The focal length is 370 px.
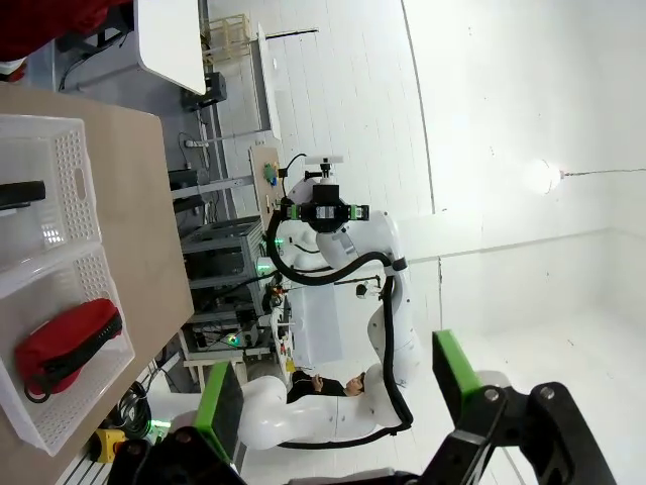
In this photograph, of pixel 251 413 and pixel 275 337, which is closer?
pixel 251 413

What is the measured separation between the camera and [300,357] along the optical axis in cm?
285.8

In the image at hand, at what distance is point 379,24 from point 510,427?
14.133 feet

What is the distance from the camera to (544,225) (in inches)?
156.71

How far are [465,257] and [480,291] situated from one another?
49.7cm

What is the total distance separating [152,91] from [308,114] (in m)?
1.73

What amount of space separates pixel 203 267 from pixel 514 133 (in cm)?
362.1

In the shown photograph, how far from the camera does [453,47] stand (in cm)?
354.5

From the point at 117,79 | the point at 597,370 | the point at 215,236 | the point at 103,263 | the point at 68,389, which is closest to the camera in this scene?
the point at 68,389

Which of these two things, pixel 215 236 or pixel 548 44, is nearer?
pixel 215 236

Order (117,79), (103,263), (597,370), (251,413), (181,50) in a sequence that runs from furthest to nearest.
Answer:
(597,370) → (117,79) → (181,50) → (251,413) → (103,263)

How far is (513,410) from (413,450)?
3.02 metres

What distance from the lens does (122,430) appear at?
729mm

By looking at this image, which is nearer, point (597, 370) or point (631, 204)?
point (597, 370)

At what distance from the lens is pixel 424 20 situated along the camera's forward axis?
3.48m

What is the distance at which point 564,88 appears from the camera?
11.624 feet

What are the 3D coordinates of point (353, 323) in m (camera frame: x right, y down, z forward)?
(0.352, 0.905, 4.296)

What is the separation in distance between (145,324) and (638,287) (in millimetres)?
5261

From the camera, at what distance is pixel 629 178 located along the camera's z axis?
3427 mm

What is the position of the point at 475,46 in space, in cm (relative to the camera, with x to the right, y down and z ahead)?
(173.8, -229.5, 352.0)

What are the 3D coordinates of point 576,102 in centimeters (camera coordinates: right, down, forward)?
(316.6, -181.6, 356.9)

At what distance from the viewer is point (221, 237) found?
2541 millimetres

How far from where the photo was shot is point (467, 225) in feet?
13.23
